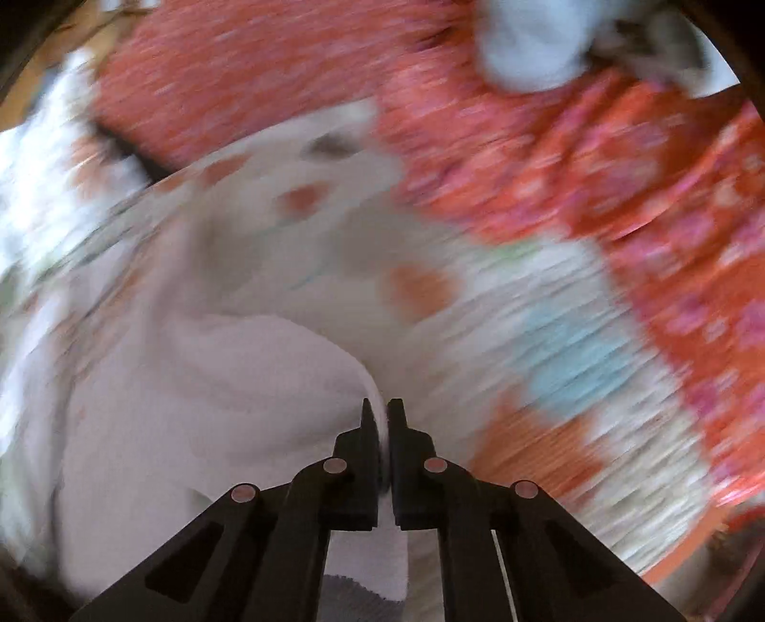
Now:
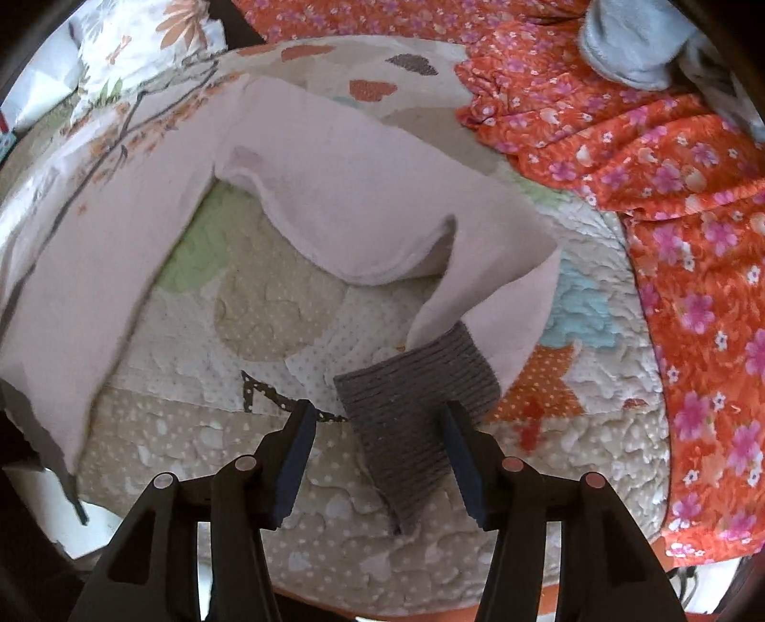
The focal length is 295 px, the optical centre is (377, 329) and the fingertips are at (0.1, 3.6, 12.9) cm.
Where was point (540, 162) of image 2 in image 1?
[497, 218]
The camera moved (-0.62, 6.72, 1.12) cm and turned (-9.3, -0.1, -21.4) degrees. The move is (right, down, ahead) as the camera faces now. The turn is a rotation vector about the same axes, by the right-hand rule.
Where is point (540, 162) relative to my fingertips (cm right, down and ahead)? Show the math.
In image 1: (497, 218)
Lens distortion: too large to triangulate
Depth ~ 21.9 cm
Right of the camera ~ 15.7 cm
Down from the camera ~ -16.1 cm
From the fingertips = (right, down, depth) - fingertips = (15.7, -16.1, 21.9) - (0.1, 3.6, 12.9) = (15.6, -19.7, 9.0) cm
Is that point where the fingertips would close? no
